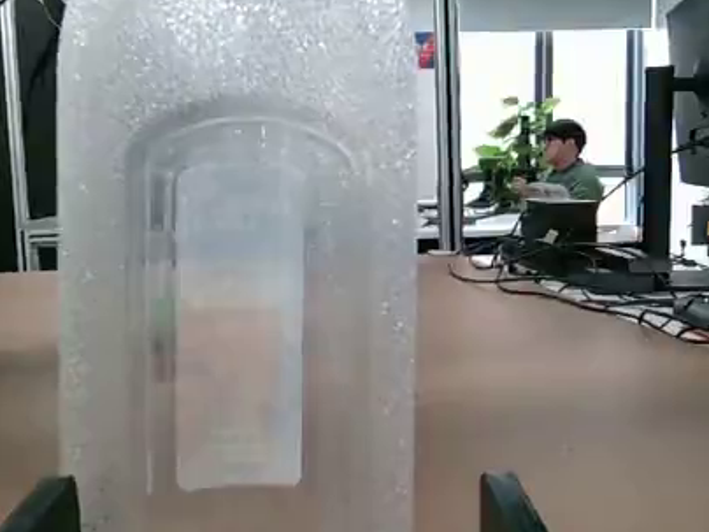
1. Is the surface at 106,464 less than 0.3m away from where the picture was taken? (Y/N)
Y
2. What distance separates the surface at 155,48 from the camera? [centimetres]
about 13.5cm
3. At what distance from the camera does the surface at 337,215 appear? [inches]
about 5.9in
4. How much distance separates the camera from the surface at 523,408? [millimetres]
about 500mm
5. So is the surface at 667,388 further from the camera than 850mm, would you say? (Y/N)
N
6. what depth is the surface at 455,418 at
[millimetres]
about 482mm
